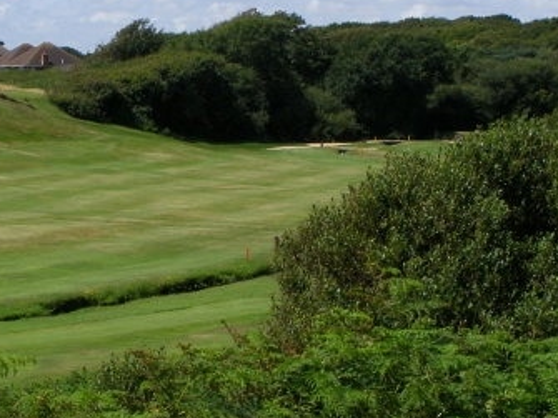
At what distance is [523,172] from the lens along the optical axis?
1574cm

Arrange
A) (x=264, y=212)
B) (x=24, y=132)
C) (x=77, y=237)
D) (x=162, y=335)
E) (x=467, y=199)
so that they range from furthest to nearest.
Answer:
(x=24, y=132) > (x=264, y=212) > (x=77, y=237) > (x=162, y=335) > (x=467, y=199)

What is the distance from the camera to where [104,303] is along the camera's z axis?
28.7m

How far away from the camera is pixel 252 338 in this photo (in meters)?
9.22

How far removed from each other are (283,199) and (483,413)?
4590 cm

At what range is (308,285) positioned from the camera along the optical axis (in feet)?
49.6

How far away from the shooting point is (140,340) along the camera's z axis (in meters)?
22.7

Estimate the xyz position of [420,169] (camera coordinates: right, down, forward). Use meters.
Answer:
(1.71, -0.48, 15.45)

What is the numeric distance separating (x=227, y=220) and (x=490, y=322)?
105 ft

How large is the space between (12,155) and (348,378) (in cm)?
5584

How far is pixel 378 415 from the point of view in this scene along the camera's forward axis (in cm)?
669

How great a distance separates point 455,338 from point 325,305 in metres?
5.56

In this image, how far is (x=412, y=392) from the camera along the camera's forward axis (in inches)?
260

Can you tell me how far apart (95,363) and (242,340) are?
35.4 ft

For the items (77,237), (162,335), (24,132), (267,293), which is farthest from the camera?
(24,132)

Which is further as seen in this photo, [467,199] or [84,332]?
[84,332]

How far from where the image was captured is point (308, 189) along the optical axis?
5701 cm

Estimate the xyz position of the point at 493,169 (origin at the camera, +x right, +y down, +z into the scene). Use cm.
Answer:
(263, -49, 1563)

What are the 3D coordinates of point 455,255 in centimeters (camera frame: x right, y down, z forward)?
(196, 52, 1413)

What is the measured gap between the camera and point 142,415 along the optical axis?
600 centimetres

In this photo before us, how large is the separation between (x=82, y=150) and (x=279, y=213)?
22849 mm

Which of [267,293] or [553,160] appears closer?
[553,160]

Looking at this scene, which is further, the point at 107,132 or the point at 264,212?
the point at 107,132
